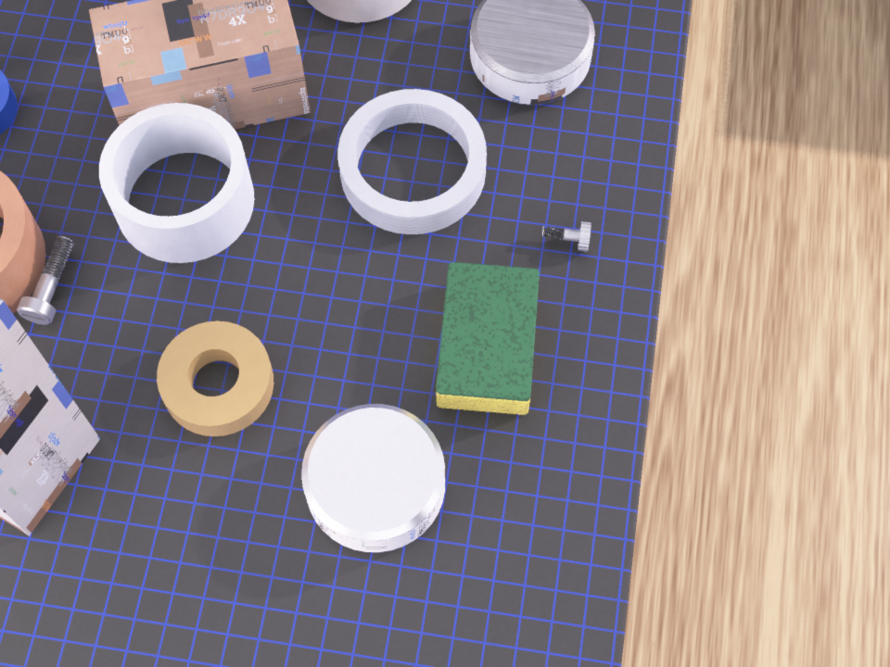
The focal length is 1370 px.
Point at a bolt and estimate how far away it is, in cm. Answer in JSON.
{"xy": [571, 234], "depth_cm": 89.5}
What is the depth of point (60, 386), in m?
0.77
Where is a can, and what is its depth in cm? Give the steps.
Position in the image: (374, 477)
Opposite edges: (373, 404), (373, 551)
Apparent size = 551 - 404 = 147 px
Physical size ≈ 8.8 cm
Distance = focal length · physical size / apparent size = 1370 · 8.8 / 147 = 82.0 cm
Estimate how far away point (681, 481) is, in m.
1.59
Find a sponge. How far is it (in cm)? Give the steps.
Position in the image: (488, 338)
Opposite edges: (481, 411), (493, 265)
Apparent size = √((493 - 481)² + (411 - 265)²) = 146 px
Physical size ≈ 9.3 cm
Distance = focal length · physical size / apparent size = 1370 · 9.3 / 146 = 87.3 cm
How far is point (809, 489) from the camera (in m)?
1.59
